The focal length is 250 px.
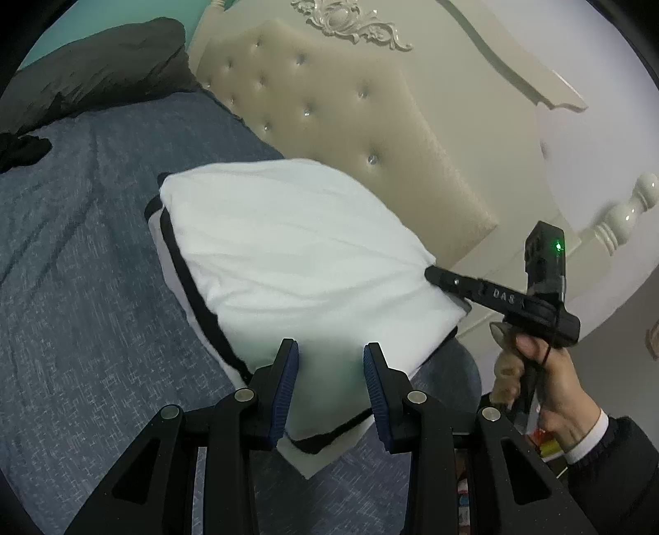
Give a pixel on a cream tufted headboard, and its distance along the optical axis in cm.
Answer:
(350, 124), 44.2 cm

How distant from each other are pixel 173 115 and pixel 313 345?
2.422 ft

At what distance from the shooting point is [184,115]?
1.699 feet

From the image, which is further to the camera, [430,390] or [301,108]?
[301,108]

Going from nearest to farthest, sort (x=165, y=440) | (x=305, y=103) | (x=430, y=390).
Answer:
(x=165, y=440) → (x=430, y=390) → (x=305, y=103)

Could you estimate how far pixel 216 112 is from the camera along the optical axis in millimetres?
584

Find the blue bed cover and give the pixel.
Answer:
[82,288]

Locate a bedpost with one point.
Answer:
(626,210)

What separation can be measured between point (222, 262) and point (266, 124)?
543 mm

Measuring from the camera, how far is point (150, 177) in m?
0.37

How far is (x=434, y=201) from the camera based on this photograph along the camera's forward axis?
0.41 meters

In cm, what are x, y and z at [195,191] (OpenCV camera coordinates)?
(-14.3, -9.5, 23.6)

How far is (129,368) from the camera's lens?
20.8 cm

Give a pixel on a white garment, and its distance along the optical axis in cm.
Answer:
[288, 247], 21.3 cm

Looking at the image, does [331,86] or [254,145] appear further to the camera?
[254,145]

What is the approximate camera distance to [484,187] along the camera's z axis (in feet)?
1.18

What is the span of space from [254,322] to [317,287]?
5.3 cm

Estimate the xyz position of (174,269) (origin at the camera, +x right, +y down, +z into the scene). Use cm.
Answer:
(-16.7, -1.1, 23.9)

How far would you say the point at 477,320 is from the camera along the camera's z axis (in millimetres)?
451

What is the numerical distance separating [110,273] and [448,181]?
1.798ft

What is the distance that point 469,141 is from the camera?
34.0 cm
